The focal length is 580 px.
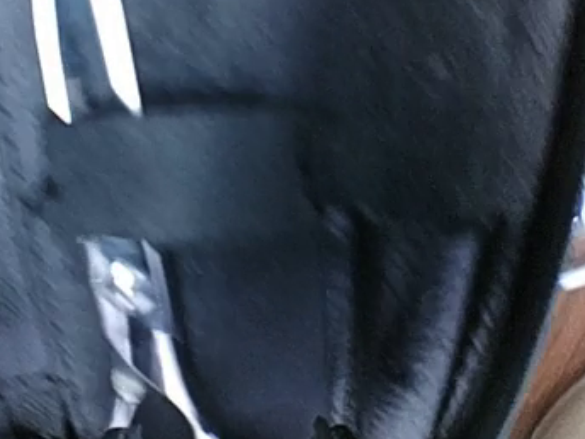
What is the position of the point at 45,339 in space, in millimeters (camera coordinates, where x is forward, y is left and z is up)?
(98, 44, -23)

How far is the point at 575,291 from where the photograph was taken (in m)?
0.158

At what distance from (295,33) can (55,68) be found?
0.034m

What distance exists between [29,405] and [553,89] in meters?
0.111

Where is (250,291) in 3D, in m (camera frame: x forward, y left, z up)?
(0.098, 0.007, -0.012)

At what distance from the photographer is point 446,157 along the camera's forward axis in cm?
8.3

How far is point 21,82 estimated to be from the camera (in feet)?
0.247

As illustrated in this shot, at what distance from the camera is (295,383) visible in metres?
0.109

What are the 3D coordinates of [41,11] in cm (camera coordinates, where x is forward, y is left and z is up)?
(7.0, 3.4, 2.8)

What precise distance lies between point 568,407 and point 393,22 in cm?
15.8

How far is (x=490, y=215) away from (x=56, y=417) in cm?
9.1

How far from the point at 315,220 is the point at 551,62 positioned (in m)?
0.042

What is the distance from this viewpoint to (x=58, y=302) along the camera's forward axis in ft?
0.309

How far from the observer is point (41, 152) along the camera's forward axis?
81 millimetres

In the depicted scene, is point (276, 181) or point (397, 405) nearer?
point (276, 181)

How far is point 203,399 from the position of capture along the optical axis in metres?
0.108

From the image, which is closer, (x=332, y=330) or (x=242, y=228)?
(x=242, y=228)

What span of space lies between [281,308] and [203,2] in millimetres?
54

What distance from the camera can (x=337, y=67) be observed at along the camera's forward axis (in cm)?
7.7

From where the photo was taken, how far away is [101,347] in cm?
10.0
